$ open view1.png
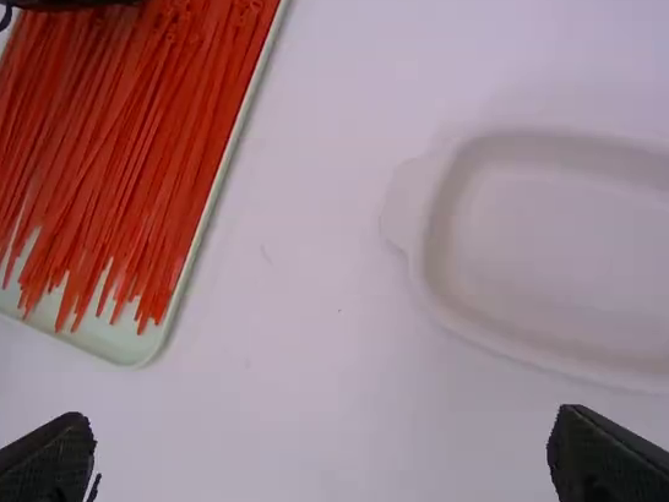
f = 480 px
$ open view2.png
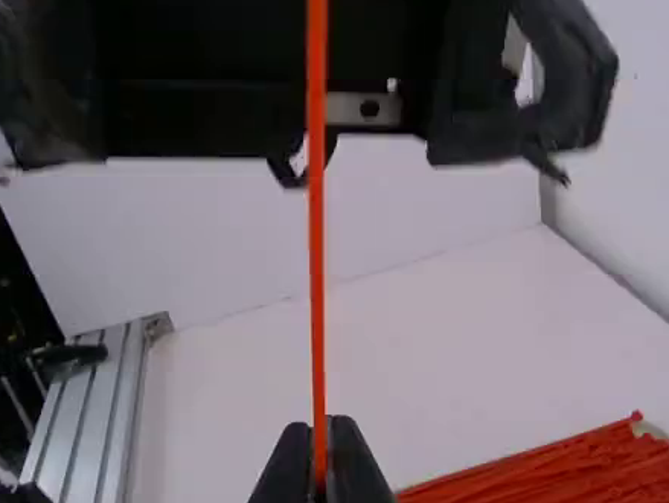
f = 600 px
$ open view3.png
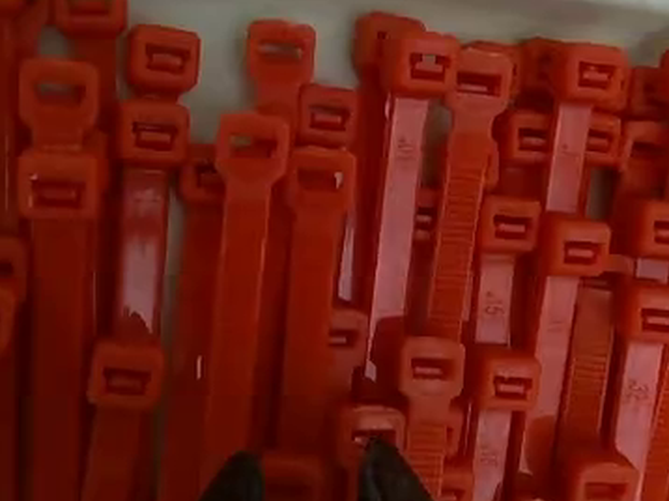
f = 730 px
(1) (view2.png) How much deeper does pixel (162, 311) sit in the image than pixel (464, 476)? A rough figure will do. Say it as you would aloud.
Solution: three hundred eleven millimetres
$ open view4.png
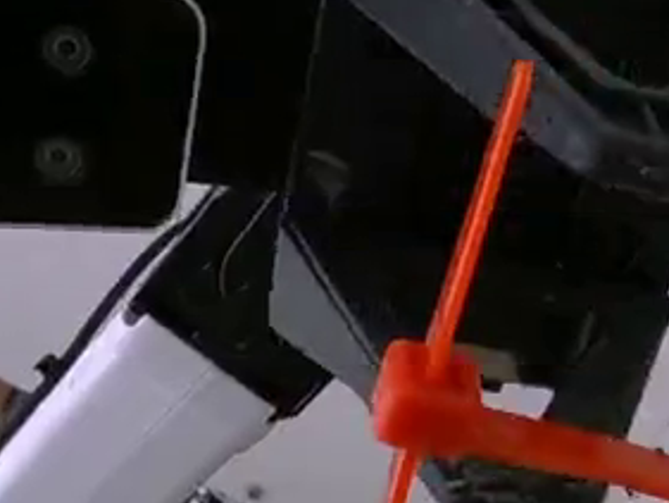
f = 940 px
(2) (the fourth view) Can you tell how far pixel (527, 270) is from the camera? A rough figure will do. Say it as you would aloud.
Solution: one hundred sixty millimetres
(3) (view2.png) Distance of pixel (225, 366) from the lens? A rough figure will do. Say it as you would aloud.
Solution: eight hundred twenty-five millimetres
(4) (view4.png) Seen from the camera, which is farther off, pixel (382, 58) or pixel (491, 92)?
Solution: pixel (382, 58)
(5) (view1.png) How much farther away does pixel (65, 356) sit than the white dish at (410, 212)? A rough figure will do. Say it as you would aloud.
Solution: eighty-two millimetres
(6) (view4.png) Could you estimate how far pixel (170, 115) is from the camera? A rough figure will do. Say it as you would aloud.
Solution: one hundred sixty-four millimetres
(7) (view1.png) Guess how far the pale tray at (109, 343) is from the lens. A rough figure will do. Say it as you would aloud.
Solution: three hundred eighty-one millimetres
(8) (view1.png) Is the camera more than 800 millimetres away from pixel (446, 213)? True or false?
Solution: false
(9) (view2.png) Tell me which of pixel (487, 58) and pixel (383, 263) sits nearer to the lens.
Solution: pixel (487, 58)
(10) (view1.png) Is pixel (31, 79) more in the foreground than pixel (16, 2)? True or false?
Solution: false
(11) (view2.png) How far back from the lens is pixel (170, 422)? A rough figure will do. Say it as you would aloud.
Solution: seven hundred forty-six millimetres
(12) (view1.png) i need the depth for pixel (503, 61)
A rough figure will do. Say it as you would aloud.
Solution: three hundred fifty-four millimetres
